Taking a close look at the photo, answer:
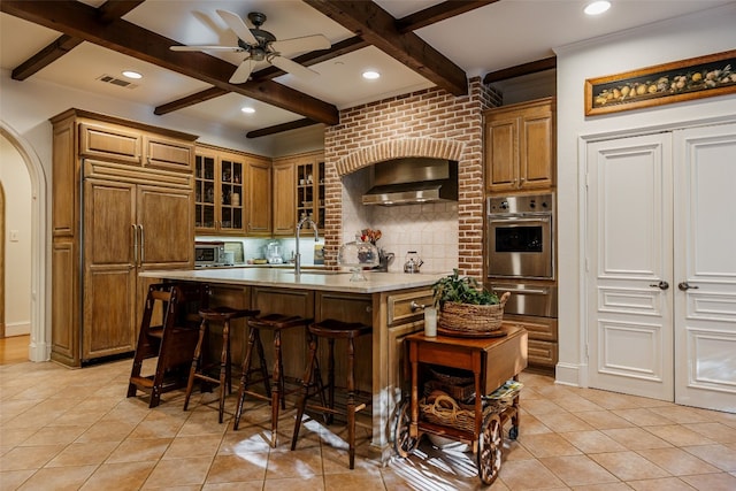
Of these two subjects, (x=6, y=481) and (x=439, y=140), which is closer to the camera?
(x=6, y=481)

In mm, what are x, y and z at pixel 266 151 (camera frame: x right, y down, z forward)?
(-1591, -1474, 6879)

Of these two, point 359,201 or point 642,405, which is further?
point 359,201

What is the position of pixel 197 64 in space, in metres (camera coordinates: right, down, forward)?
(-1.48, -1.56, 3.81)

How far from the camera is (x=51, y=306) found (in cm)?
458

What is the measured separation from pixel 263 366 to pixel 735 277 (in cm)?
340

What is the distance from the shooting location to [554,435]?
274cm

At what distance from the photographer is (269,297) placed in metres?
3.36

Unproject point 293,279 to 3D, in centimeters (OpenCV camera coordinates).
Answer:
(-50, 23, 295)

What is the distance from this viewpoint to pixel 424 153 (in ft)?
15.4

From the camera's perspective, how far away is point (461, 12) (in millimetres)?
3041

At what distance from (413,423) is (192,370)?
67.5 inches

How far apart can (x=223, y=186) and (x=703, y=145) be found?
5.33 metres

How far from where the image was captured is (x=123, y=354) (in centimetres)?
466

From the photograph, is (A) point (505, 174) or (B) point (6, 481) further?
(A) point (505, 174)

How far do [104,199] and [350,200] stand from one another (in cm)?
266

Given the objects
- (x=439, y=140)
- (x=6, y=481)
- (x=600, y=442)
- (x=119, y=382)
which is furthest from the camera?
(x=439, y=140)

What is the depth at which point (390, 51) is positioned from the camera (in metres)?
3.38

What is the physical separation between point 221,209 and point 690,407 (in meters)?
5.48

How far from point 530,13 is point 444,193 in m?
1.95

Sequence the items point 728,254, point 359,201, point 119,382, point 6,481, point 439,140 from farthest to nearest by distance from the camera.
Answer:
point 359,201
point 439,140
point 119,382
point 728,254
point 6,481

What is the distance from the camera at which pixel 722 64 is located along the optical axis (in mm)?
3158

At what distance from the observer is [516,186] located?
4125 mm
